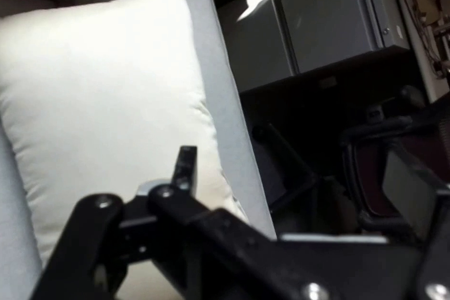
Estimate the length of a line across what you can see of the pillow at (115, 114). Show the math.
True span ≈ 22.5 cm
Opposite edges: (10, 141), (203, 92)
Span in pixels = √((203 - 10)² + (141 - 92)²) = 199 px
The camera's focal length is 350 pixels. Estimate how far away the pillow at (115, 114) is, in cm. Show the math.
Depth = focal length · true span / span in pixels = 350 · 22.5 / 199 = 39.6 cm
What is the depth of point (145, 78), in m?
0.409
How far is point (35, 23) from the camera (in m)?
0.401
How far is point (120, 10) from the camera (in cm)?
42.9
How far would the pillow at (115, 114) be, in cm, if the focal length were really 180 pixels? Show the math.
Depth = focal length · true span / span in pixels = 180 · 22.5 / 199 = 20.4 cm
